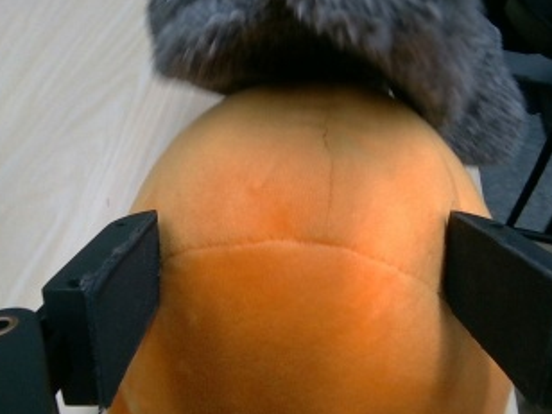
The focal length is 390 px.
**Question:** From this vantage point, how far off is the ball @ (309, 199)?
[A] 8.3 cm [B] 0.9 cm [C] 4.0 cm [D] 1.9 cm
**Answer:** A

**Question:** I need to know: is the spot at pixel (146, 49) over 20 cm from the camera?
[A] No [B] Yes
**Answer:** B

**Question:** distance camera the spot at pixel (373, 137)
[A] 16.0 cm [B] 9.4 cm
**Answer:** B

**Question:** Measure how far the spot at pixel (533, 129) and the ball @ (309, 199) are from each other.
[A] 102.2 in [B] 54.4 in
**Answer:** B

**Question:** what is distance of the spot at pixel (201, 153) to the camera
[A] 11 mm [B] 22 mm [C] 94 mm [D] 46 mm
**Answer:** C

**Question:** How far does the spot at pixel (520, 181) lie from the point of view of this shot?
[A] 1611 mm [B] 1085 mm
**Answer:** B

